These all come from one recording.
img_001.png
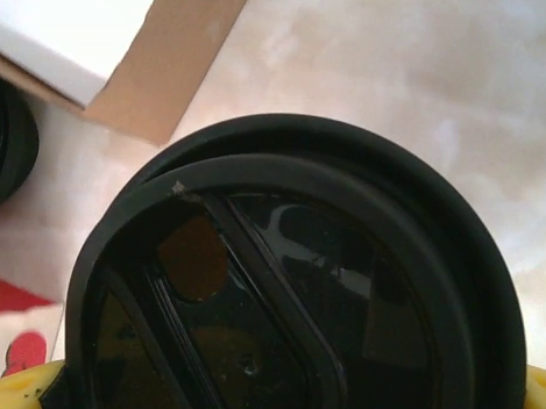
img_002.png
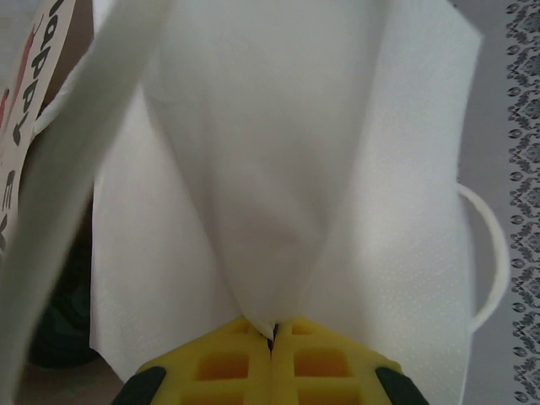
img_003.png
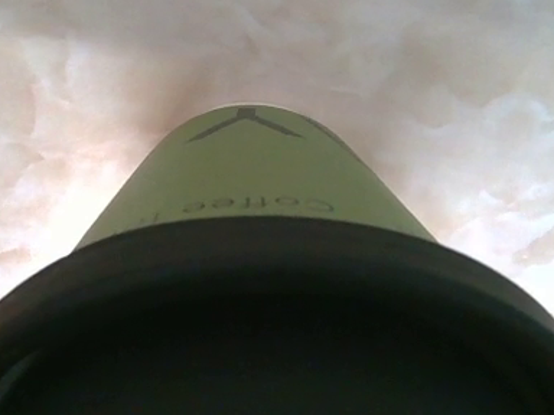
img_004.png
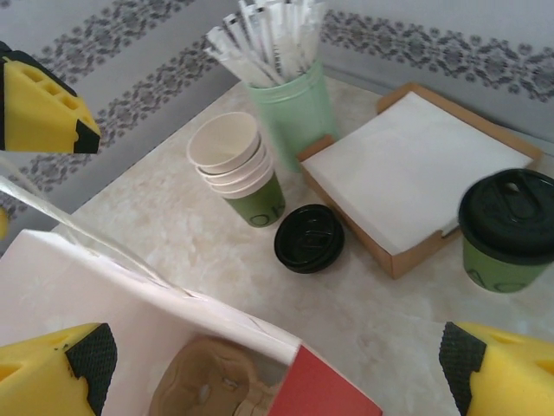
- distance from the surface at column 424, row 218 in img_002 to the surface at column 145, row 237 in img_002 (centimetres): 9.5
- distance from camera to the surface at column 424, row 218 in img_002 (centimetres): 10.7
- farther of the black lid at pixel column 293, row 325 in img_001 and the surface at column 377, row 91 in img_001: surface at column 377, row 91 in img_001
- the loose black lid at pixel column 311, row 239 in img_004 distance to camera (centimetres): 43.7
